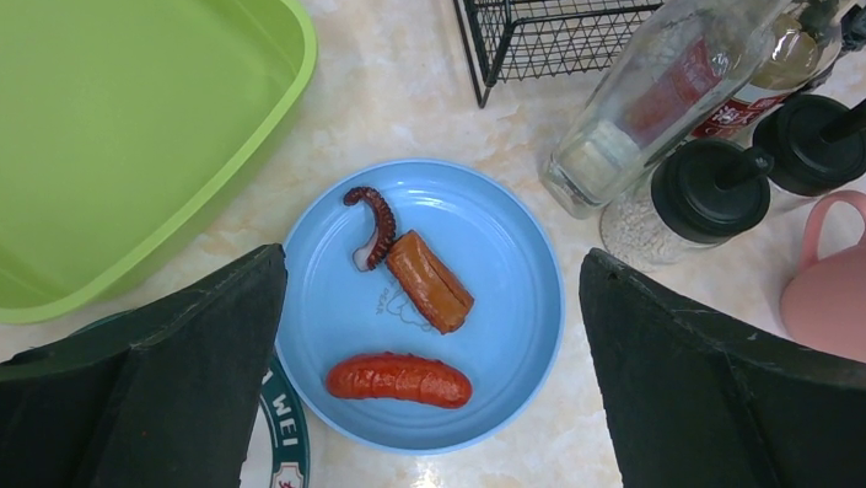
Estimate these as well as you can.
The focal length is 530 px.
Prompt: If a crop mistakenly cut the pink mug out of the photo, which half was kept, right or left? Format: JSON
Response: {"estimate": "left"}

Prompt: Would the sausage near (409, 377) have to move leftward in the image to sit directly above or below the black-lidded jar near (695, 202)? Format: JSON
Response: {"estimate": "no"}

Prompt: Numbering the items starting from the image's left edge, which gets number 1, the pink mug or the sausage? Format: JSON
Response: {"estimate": "the sausage"}

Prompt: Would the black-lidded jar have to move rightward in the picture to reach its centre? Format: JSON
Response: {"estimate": "no"}

